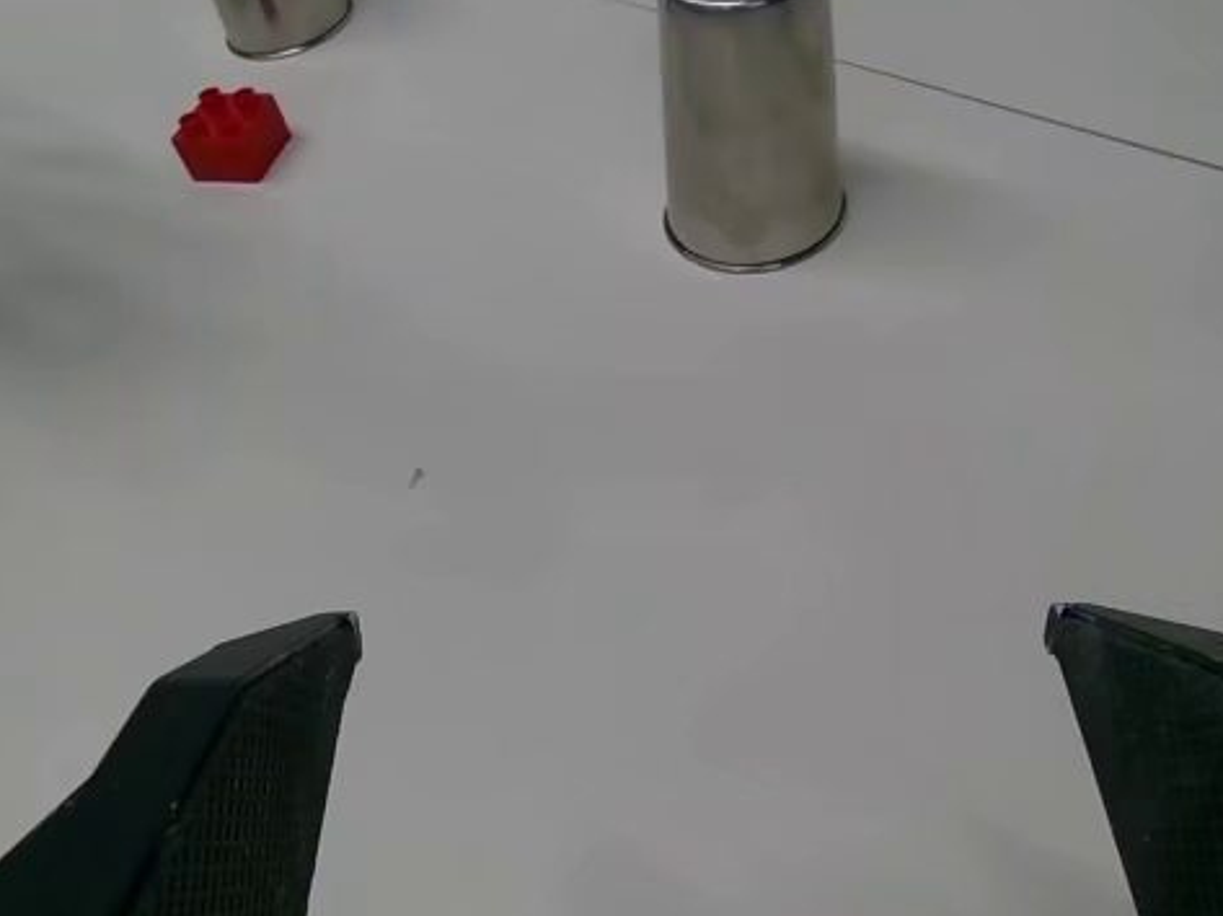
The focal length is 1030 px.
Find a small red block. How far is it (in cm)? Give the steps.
Position in the image: (233, 135)
Edge pixels: (174, 135), (288, 135)
Apparent size = 288 - 174 = 114 px
True size ≈ 4.1 cm
Depth = focal length × true size / apparent size = 1030 × 4.1 / 114 = 37.0 cm
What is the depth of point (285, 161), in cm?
38.6
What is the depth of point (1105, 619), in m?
0.10
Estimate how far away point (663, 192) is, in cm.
33.9
